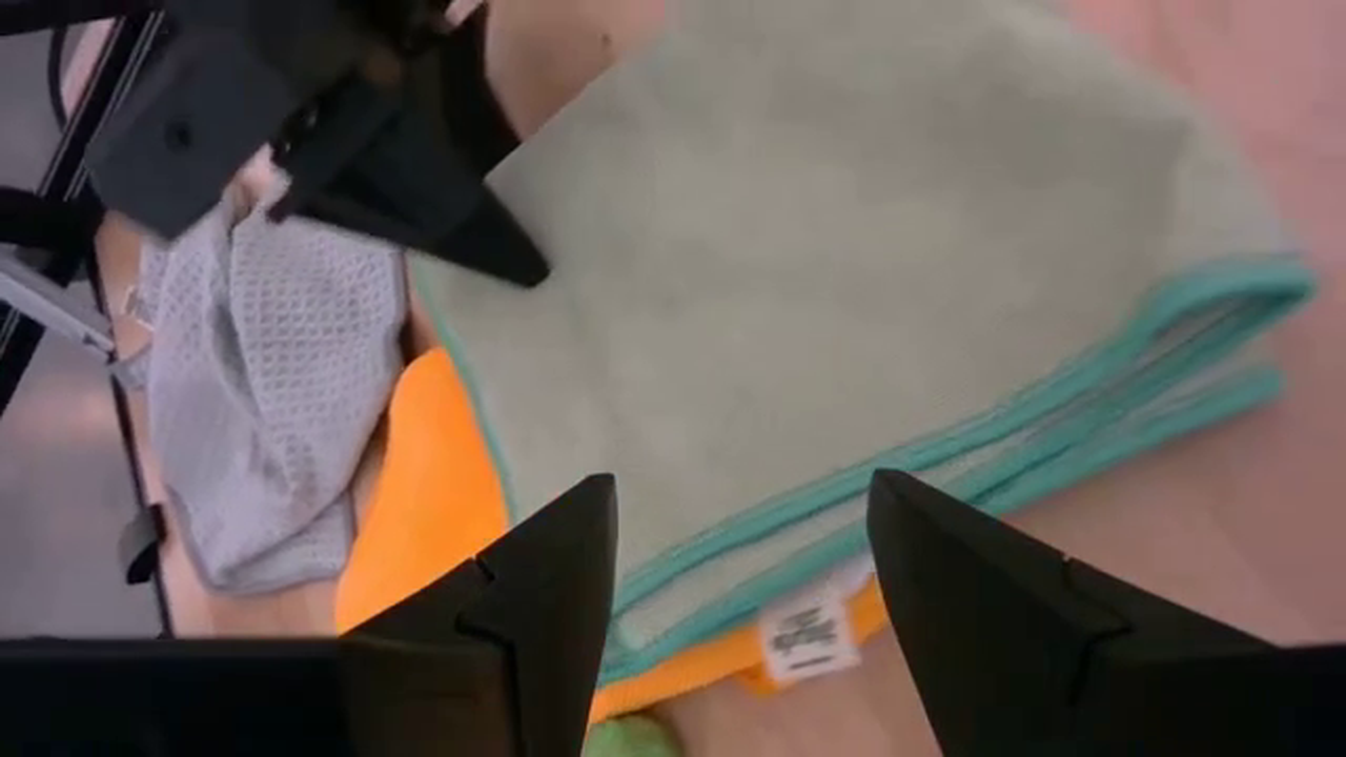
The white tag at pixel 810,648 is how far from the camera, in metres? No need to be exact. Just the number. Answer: 0.19
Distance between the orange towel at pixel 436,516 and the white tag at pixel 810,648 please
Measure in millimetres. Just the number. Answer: 153
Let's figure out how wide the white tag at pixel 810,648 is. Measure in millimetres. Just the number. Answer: 25
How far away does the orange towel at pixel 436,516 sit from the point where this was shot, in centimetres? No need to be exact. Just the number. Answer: 26
